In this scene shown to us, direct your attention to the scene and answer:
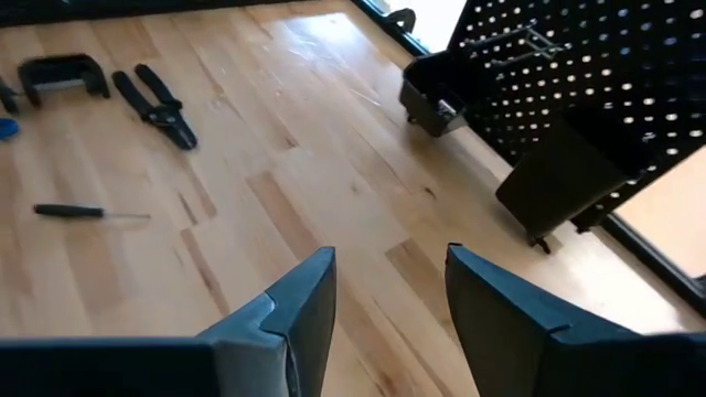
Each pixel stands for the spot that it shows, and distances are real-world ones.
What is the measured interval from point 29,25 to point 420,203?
577 millimetres

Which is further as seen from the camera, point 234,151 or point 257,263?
point 234,151

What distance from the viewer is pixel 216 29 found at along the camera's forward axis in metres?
0.578

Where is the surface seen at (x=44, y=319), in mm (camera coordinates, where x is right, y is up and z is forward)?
(-256, -97, 287)

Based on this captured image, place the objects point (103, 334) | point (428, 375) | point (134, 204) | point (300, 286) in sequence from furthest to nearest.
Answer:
1. point (134, 204)
2. point (428, 375)
3. point (103, 334)
4. point (300, 286)

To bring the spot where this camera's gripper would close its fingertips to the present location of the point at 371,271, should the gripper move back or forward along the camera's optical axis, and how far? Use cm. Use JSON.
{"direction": "forward", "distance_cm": 27.3}

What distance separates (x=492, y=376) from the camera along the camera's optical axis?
76mm

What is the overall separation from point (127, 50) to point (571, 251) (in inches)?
26.30

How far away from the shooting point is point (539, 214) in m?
0.414

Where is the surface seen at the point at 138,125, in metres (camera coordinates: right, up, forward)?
(-0.266, 0.089, 0.425)

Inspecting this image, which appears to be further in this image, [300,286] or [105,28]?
[105,28]

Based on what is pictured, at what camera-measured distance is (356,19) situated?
2.326ft

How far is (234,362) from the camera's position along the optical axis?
3.9 cm

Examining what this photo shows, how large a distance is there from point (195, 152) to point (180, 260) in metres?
0.141

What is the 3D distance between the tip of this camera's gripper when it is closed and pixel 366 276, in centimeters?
27.5

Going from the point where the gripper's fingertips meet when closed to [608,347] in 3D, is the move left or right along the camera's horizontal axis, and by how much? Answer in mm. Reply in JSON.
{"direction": "right", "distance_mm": 21}

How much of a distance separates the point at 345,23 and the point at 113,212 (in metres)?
0.531

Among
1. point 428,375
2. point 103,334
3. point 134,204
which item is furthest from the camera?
point 134,204

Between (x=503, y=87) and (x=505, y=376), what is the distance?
478 millimetres

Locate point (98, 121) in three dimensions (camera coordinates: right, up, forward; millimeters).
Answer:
(-306, 91, 414)

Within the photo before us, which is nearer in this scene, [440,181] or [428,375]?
[428,375]

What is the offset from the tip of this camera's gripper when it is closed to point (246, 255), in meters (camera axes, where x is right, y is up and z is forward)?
(-0.125, -0.038, 0.251)

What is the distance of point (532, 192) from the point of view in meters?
0.410

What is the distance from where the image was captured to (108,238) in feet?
1.104

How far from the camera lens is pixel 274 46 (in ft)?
1.918

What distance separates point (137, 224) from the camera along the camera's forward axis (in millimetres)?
352

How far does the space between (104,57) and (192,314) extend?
1.278ft
